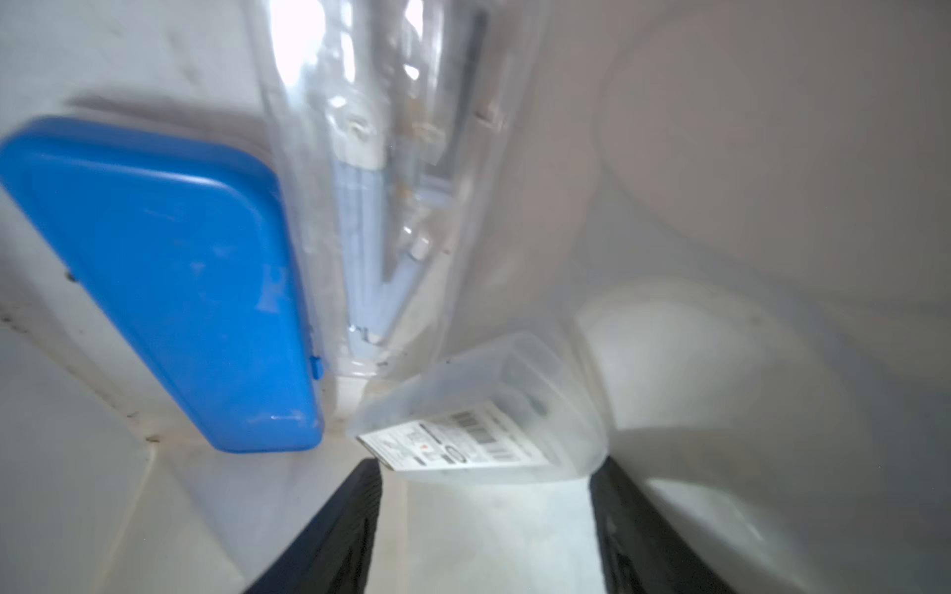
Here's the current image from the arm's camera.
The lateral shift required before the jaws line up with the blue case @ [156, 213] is 0.08 m to the left.
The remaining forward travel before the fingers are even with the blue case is 0.02 m.
